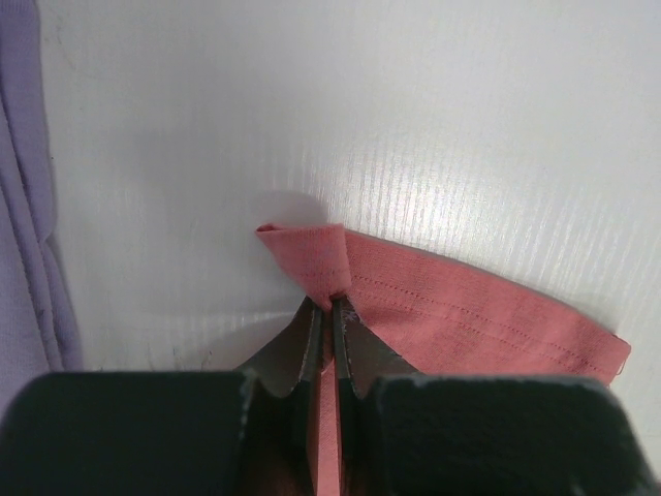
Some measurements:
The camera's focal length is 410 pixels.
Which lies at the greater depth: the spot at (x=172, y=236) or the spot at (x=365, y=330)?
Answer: the spot at (x=172, y=236)
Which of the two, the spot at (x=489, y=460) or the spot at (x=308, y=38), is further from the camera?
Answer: the spot at (x=308, y=38)
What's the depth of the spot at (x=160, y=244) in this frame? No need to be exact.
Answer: 14 cm
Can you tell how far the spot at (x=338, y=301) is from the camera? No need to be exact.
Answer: 13 cm
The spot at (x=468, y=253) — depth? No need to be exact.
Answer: 15 cm
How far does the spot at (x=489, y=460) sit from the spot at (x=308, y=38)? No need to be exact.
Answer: 12 cm
